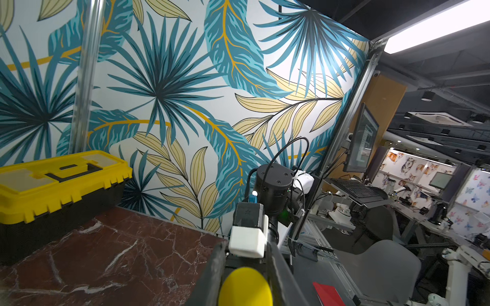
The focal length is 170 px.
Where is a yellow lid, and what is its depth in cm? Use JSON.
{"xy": [245, 290], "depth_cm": 6.3}
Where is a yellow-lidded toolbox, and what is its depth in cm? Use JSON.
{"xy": [57, 191], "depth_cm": 44.9}
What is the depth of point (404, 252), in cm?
98.8
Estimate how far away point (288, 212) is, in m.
0.327
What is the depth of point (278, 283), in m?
0.064
